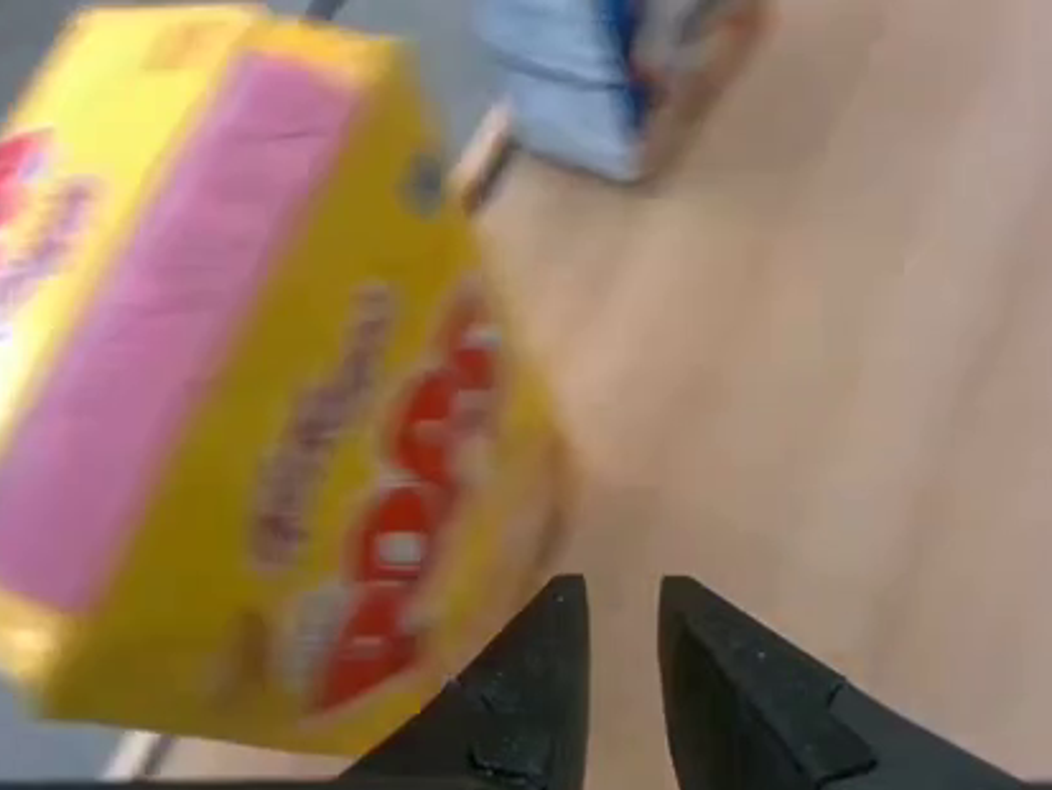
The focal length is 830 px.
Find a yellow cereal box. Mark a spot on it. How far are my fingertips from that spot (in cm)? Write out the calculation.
Where the fingertips would meet: at (626, 611), depth ≈ 11.0 cm
Yellow cereal box: at (166, 462), depth ≈ 7.5 cm
Forward = object depth - fingertip depth = 7.5 - 11.0 = -3.5 cm
Right of the fingertips ≈ -4.5 cm
Down from the fingertips ≈ -1.9 cm
Total distance = √(forward² + right² + down²) = √((-3.5)² + (-4.5)² + (-1.9)²) = 6.0 cm
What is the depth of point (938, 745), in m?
0.06
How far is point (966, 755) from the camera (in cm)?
6.2
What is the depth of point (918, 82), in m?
0.21
